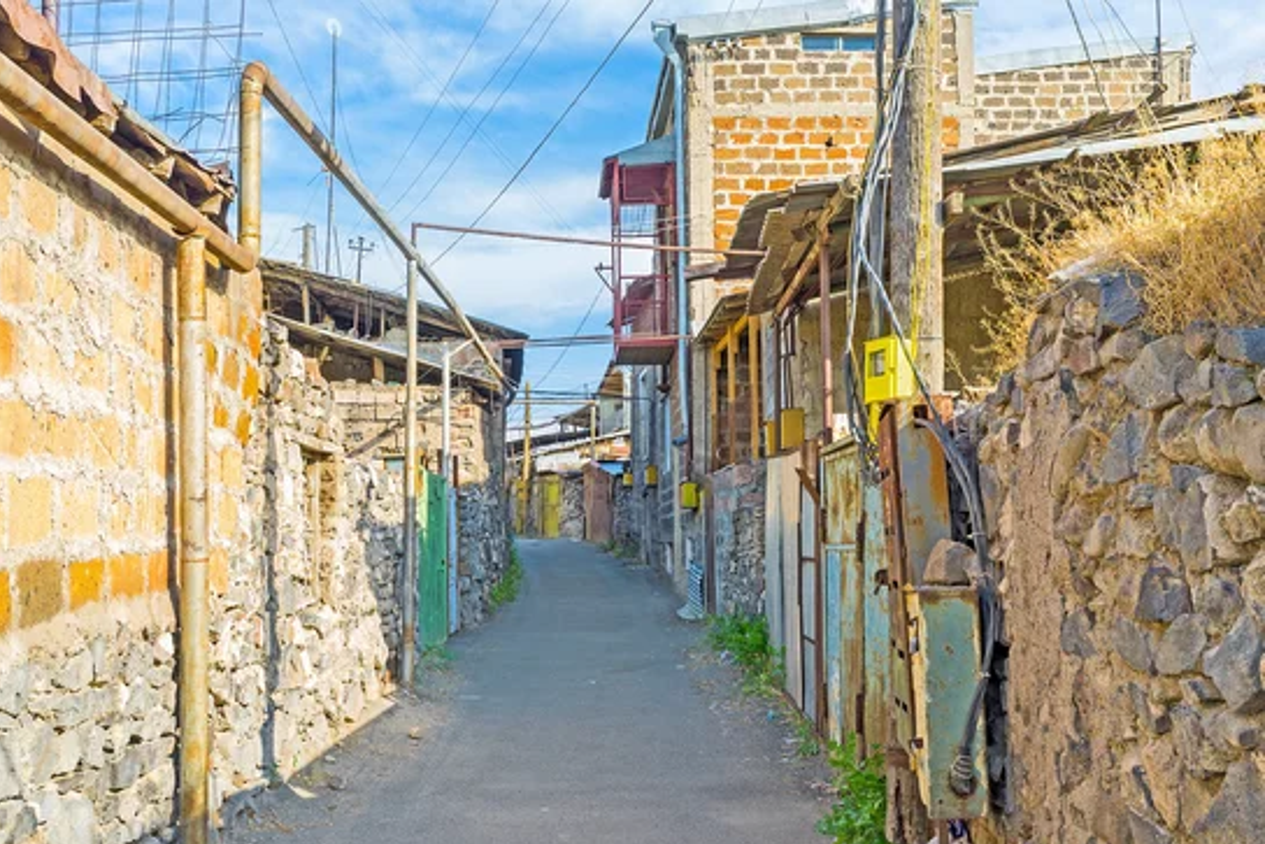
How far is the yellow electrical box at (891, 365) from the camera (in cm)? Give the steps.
Opposite edges: (888, 335), (888, 403)
Real size ≈ 33.3 cm
Size in pixels = 403 - 335 = 68 px
Focal length ≈ 1220 px
Depth = focal length · real size / size in pixels = 1220 · 33.3 / 68 = 597.4 cm
